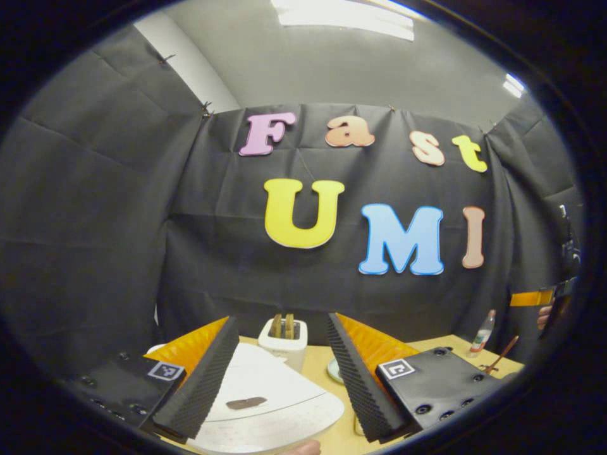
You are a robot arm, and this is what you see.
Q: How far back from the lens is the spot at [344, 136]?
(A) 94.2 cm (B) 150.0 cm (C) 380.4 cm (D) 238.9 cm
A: A
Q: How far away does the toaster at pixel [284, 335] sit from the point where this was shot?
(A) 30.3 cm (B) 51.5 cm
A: B
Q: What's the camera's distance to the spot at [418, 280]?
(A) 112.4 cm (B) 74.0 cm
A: B
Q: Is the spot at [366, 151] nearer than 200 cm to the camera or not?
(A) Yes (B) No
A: A
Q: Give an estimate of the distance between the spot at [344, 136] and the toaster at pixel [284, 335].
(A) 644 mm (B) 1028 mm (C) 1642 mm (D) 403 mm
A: B
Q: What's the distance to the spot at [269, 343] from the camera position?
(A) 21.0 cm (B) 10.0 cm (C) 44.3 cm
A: C
